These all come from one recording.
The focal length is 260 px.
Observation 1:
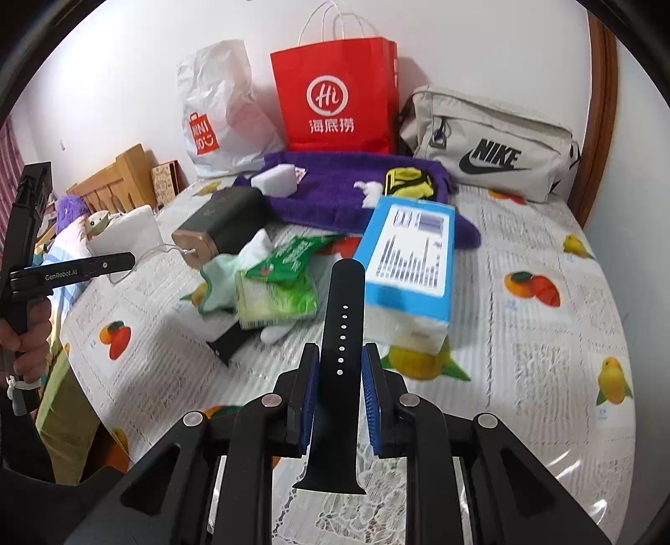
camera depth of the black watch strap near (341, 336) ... 121mm
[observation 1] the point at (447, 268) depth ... 203mm
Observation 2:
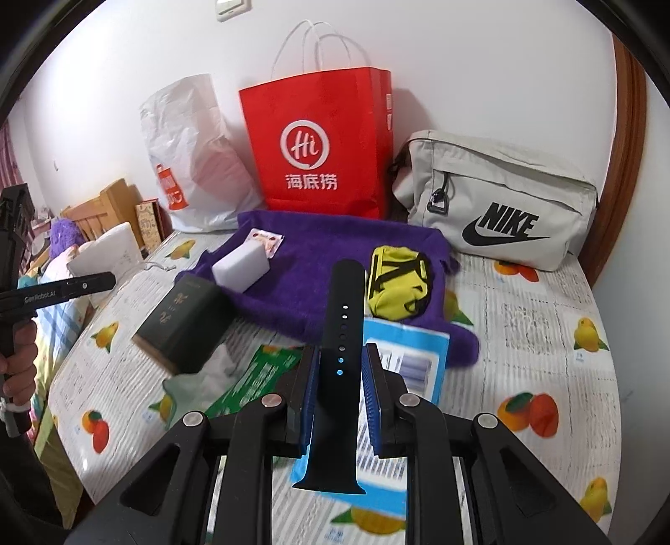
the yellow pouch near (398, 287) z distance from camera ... 290mm
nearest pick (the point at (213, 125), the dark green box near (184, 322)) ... the dark green box near (184, 322)
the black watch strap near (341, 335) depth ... 122mm
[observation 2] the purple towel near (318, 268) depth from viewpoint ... 378mm
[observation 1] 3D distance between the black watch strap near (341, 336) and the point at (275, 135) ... 547mm
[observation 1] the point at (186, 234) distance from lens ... 275mm
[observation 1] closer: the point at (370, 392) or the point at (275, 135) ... the point at (370, 392)
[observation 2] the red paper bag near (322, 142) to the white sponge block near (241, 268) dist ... 222mm
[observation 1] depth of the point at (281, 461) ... 159mm
